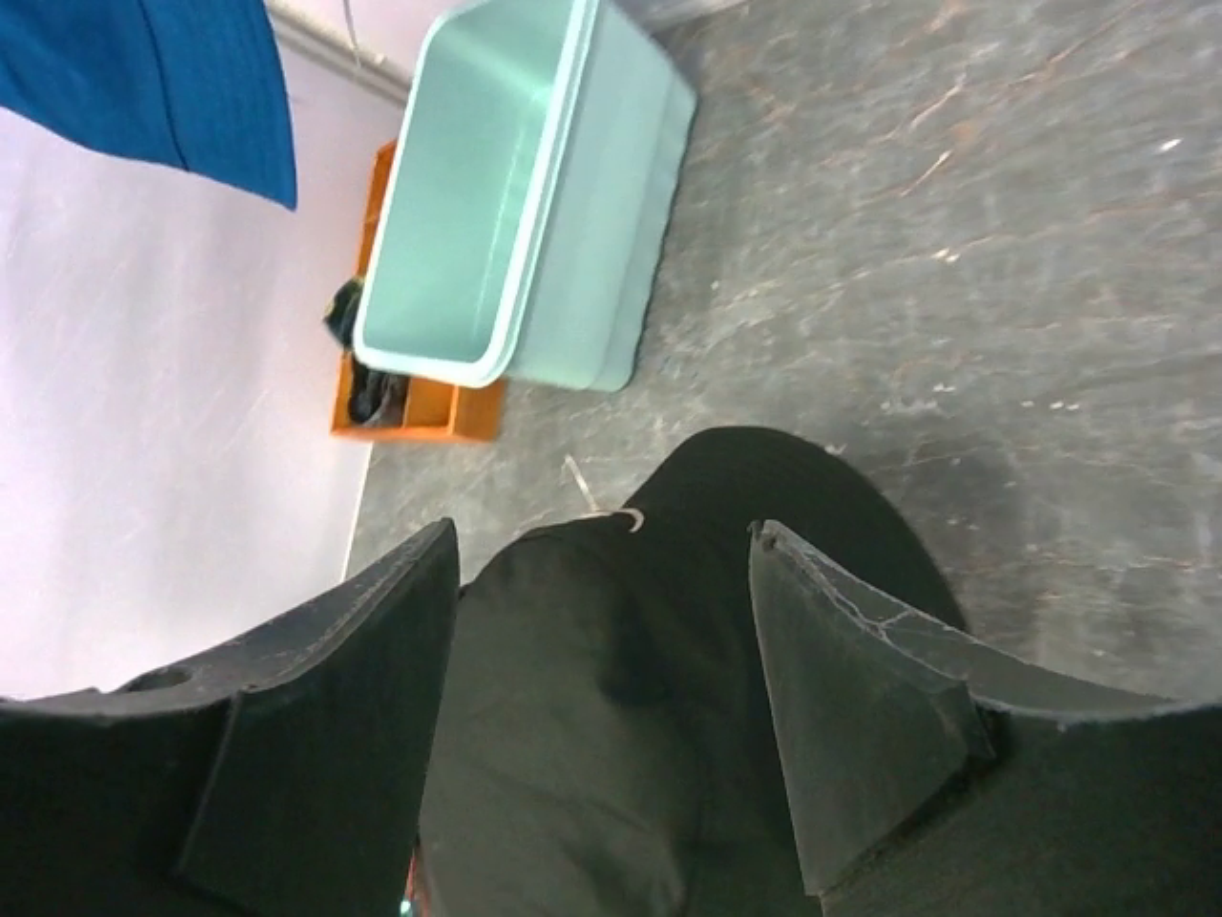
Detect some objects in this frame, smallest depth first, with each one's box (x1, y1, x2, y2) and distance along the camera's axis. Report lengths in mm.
1. dark cloth: [422, 430, 962, 917]; 227 mm
2. mint green plastic bin: [355, 0, 695, 392]; 644 mm
3. orange tray: [330, 141, 506, 443]; 749 mm

